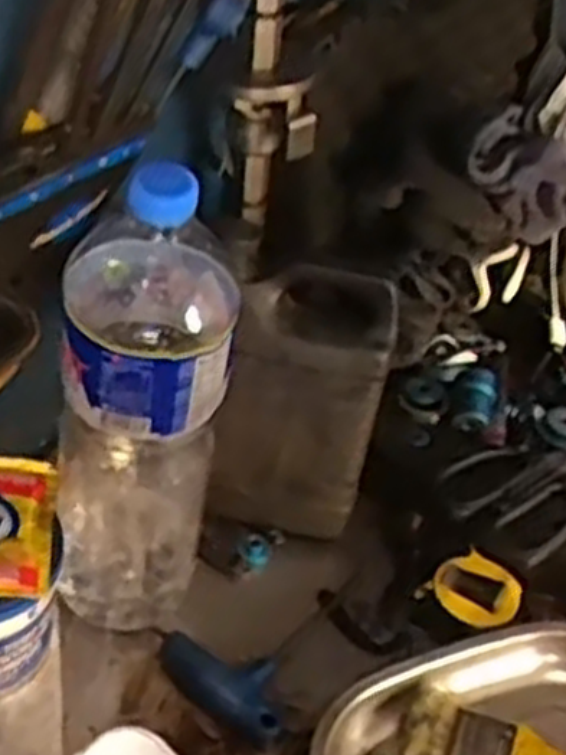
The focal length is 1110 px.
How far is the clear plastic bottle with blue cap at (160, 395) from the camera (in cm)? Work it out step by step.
Edge pixels: (154, 161), (142, 630)
Physical size ≈ 25.8 cm
Size in pixels = sqrt((154 - 142)^2 + (630 - 161)^2) = 469 px
Depth = focal length * physical size / size in pixels = 1110 * 25.8 / 469 = 61.1 cm
